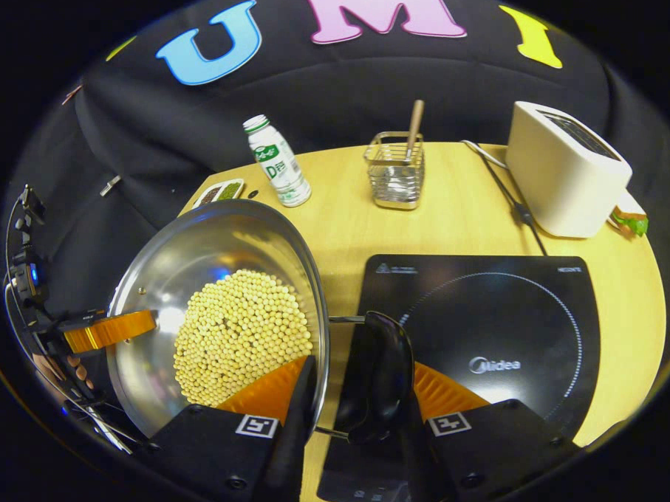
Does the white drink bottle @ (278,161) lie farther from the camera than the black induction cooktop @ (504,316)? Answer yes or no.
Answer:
Yes.
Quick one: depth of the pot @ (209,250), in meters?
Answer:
About 0.240m.
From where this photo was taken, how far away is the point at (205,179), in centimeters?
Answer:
Close to 77.2cm.
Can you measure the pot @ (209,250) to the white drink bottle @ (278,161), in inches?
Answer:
~8.3in
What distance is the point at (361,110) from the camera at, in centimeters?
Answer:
Looks like 55.4cm.
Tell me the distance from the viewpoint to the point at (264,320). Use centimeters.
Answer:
Looks like 20.8cm.
